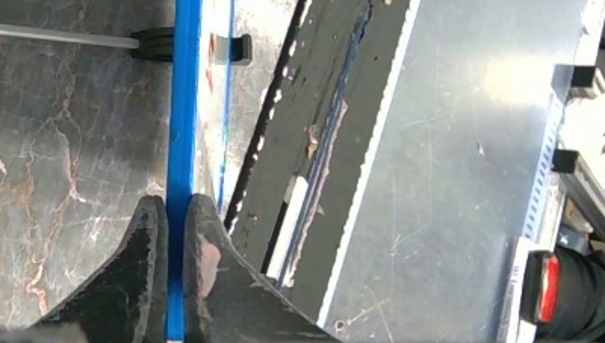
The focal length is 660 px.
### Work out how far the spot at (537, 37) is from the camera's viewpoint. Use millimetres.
around 759 millimeters

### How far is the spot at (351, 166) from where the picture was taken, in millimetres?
around 490 millimeters

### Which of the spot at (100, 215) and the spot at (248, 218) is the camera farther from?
the spot at (248, 218)

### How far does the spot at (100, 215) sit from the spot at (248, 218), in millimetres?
around 114 millimeters

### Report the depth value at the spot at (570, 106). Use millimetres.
around 866 millimeters

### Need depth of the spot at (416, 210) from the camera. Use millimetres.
around 578 millimeters

